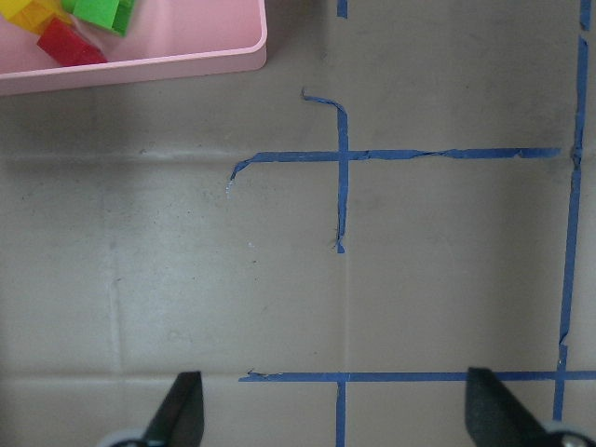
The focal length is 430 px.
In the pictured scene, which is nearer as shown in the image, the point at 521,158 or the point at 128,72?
the point at 128,72

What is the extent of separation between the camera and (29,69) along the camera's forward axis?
1.429 feet

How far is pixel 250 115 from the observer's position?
0.439 metres

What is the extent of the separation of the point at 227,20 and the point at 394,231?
0.270 metres

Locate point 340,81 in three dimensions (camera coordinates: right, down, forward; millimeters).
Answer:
(40, -142, 433)

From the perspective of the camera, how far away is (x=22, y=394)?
48.6 centimetres

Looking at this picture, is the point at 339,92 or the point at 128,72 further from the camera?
the point at 339,92

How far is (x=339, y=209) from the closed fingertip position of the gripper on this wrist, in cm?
30.0

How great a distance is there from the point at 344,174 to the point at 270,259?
4.63 inches

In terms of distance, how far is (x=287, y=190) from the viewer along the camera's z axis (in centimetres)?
44.9

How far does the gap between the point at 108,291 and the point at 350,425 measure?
0.304m

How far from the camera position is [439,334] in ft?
1.529

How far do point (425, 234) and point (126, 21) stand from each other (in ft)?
1.195

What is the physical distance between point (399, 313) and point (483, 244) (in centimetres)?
11.4

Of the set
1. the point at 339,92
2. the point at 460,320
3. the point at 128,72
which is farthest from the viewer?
the point at 460,320

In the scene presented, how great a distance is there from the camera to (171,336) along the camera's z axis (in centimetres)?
47.3

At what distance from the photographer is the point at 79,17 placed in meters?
0.397

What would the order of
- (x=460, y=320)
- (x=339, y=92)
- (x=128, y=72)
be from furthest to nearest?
(x=460, y=320)
(x=339, y=92)
(x=128, y=72)

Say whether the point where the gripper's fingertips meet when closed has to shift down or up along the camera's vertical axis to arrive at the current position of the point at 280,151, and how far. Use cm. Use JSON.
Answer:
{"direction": "up", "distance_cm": 13.2}

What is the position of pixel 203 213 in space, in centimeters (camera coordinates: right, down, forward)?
(-10.1, -1.0, 45.4)

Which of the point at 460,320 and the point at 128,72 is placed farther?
the point at 460,320

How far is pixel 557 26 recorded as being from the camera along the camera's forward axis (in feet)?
1.381

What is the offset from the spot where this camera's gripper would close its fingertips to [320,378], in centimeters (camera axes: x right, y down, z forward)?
(1.1, 11.3, 31.5)

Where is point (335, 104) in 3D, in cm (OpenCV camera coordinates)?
(3.6, -11.9, 43.5)

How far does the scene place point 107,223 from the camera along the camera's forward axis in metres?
0.457

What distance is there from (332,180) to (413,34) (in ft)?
0.531

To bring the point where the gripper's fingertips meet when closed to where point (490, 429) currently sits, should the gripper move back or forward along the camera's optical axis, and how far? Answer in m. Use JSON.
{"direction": "back", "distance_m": 0.034}
